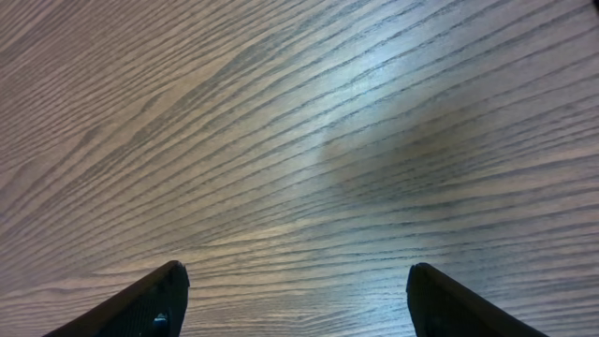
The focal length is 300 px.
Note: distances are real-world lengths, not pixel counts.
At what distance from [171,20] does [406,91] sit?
0.163 m

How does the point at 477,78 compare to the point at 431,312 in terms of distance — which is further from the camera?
the point at 477,78

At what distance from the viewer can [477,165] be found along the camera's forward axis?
0.169m

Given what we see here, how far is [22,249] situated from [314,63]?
14.24 inches

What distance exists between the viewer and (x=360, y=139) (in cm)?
18.6

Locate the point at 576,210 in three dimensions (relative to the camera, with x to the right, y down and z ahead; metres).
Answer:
(0.148, 0.023, 0.159)

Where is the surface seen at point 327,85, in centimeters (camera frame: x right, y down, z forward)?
(1.9, -5.0, 18.5)

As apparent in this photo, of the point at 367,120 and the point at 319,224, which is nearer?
the point at 367,120

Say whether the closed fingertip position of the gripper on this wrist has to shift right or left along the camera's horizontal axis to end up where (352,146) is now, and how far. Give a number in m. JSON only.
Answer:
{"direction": "right", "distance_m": 0.035}

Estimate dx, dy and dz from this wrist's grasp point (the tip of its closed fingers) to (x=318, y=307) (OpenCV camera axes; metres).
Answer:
(0.016, 0.068, 0.126)

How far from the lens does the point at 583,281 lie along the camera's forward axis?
0.165 m

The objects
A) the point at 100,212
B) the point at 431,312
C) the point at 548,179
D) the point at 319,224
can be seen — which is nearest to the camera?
the point at 431,312

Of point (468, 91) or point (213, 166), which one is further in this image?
point (213, 166)

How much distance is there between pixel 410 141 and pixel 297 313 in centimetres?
15.0

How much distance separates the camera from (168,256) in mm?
256

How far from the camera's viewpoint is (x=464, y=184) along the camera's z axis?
0.173m

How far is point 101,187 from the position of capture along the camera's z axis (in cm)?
26.3

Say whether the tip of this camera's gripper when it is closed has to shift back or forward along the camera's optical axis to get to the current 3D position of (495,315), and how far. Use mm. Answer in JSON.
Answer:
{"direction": "back", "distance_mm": 34}

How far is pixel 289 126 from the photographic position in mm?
198

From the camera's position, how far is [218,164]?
22.1 centimetres

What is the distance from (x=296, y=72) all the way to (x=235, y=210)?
10.7 cm

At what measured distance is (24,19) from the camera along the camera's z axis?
0.814 feet

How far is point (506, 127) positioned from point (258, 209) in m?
0.159

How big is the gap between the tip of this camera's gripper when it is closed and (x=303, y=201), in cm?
11.2

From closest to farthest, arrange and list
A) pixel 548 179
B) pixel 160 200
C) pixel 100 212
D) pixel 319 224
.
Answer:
pixel 548 179
pixel 319 224
pixel 160 200
pixel 100 212

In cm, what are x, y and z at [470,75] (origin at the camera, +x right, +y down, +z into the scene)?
(9.2, -4.9, 16.0)

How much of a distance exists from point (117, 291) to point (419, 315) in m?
0.296
